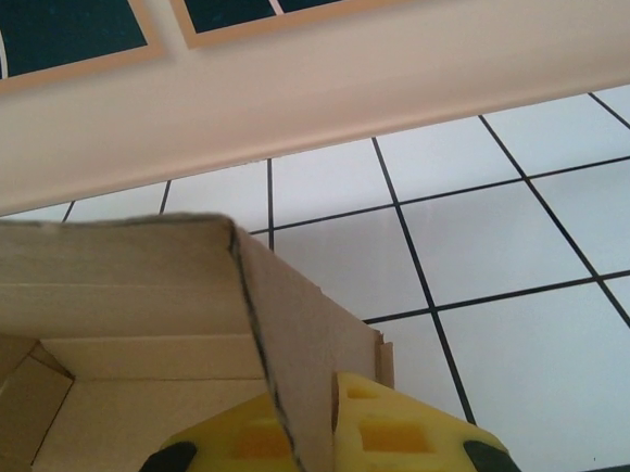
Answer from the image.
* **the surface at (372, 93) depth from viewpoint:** 40.6 centimeters.
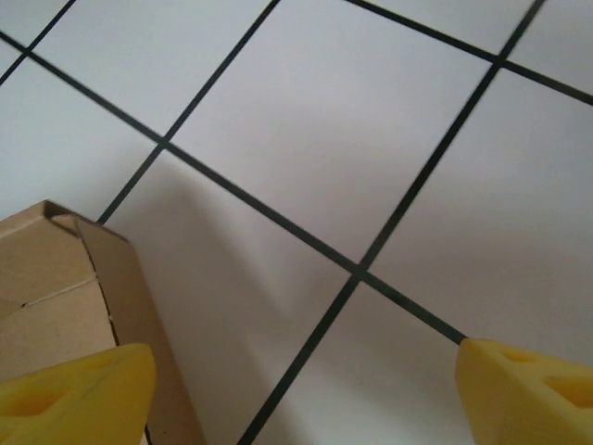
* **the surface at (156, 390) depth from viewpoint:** 11.6 centimeters.
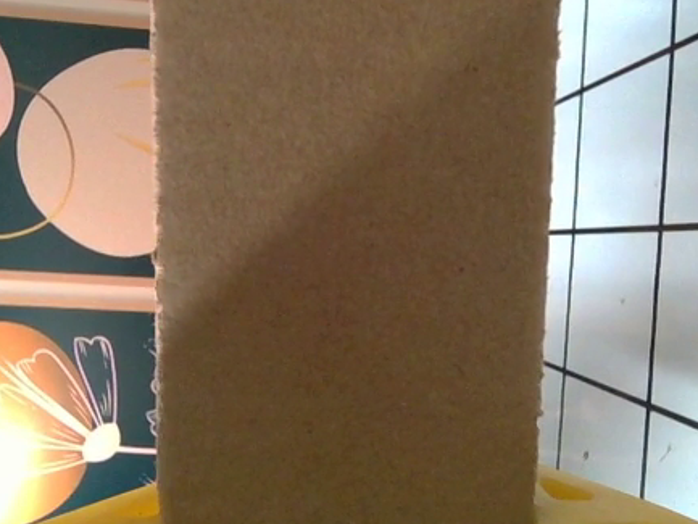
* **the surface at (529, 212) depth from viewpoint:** 6.5 centimeters.
